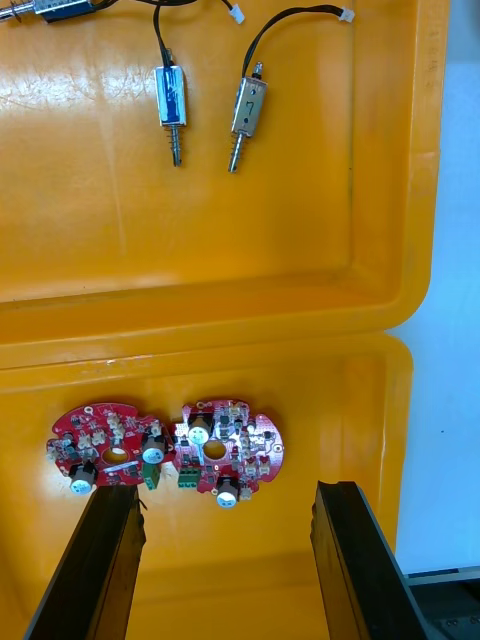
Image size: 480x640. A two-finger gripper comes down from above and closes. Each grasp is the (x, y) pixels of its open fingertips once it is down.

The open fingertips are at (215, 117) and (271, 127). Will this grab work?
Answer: Yes

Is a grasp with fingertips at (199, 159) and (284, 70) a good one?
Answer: Yes

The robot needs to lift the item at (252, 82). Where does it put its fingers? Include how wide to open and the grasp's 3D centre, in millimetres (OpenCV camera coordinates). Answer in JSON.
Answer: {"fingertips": [[213, 123], [271, 135]], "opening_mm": 36, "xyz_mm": [7, -110, 237]}

